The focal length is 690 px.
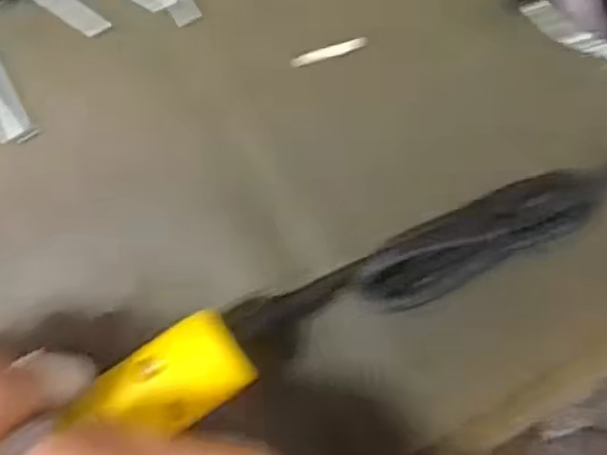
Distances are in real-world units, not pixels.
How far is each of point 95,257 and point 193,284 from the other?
40 mm

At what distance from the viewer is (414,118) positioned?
29.9cm

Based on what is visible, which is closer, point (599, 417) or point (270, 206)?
point (270, 206)

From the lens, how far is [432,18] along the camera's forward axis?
11.77 inches

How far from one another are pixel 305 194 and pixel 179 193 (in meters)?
0.05

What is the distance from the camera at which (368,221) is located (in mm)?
294

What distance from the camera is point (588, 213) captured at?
0.30m

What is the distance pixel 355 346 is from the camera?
0.27 metres

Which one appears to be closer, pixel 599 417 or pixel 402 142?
pixel 402 142

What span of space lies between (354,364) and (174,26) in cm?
16.0

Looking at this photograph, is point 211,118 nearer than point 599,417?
Yes

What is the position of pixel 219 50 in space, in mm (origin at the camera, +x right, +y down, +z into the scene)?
(-36, -76, 294)

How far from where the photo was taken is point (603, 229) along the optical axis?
0.30 m

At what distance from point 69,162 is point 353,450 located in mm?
165

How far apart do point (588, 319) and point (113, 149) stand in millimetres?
220

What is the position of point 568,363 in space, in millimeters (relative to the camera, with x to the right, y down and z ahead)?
(118, 61, 309)

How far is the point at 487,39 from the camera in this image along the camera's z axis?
301 mm

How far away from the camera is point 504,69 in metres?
0.30

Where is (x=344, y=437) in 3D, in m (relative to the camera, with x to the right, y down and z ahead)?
(0.016, 0.085, 0.278)

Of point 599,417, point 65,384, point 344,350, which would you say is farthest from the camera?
point 599,417

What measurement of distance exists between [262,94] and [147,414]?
0.462 ft

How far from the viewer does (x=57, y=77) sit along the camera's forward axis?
28.4 centimetres

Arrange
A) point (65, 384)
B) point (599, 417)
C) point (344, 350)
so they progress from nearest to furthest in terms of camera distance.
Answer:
point (65, 384)
point (344, 350)
point (599, 417)
